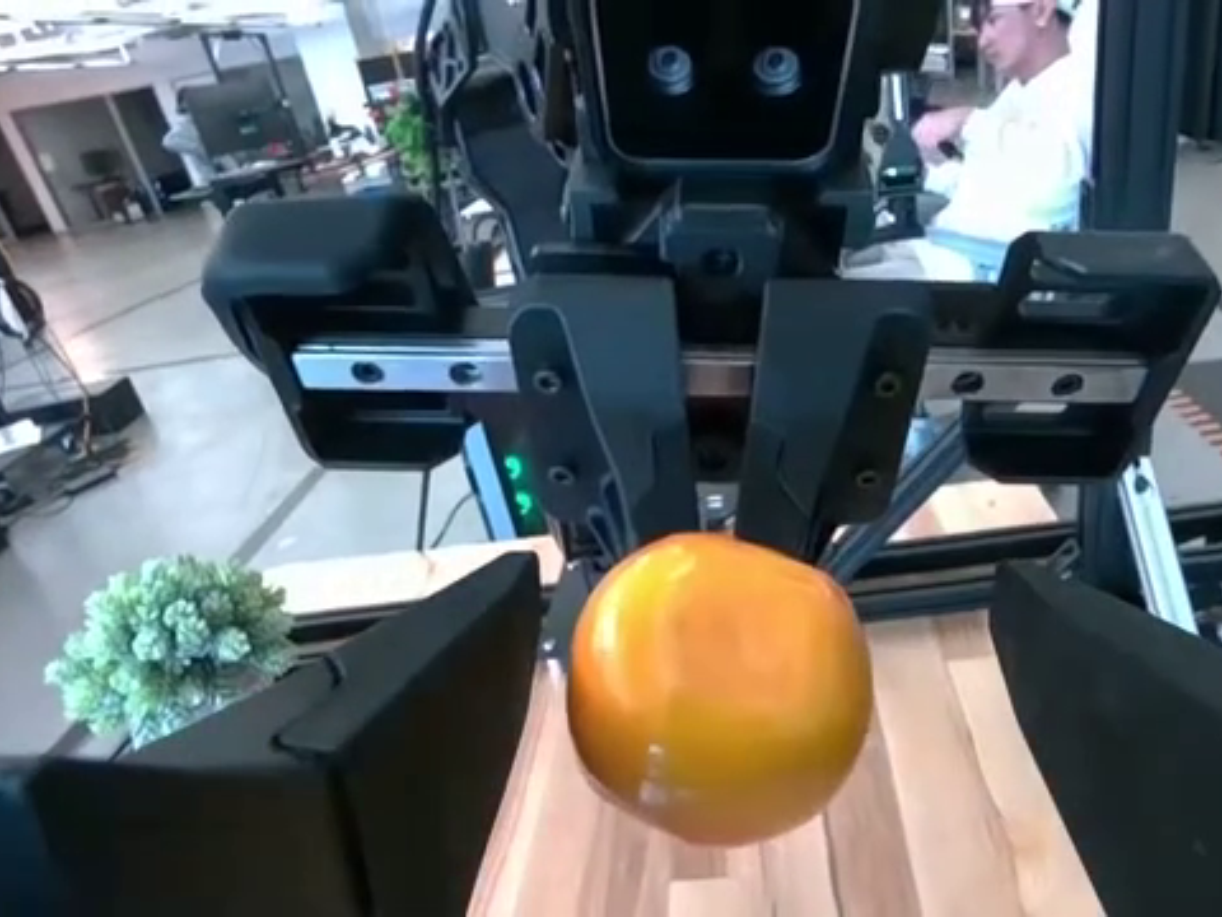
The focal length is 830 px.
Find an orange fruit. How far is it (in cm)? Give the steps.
Pixel: (721, 658)
Edge pixels: (576, 632), (858, 749)
Span in the image = √((858 - 576)² + (749 - 632)²) = 305 px
True span ≈ 3.1 cm
Distance = focal length × true span / span in the image = 830 × 3.1 / 305 = 8.4 cm
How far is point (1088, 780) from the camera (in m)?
0.085
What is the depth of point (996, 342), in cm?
16.7
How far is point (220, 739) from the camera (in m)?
0.062
